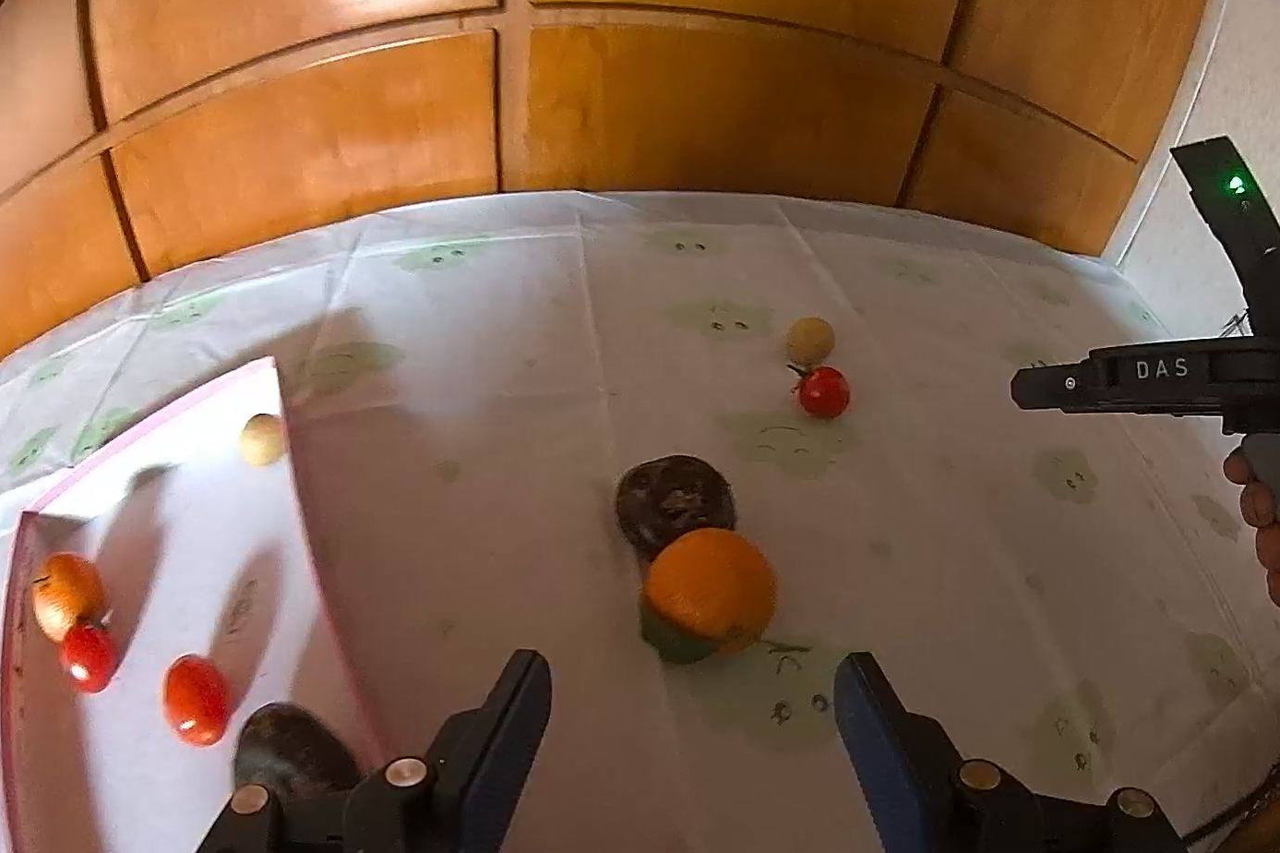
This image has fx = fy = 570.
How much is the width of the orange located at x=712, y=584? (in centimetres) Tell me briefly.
Roughly 4.1 centimeters.
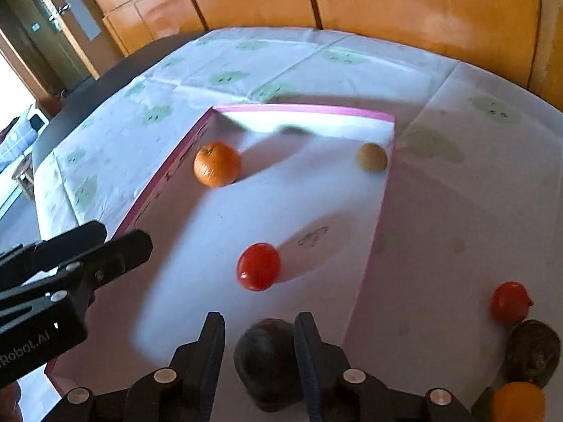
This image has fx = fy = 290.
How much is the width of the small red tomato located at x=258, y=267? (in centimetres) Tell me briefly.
Roughly 2.6 centimeters.
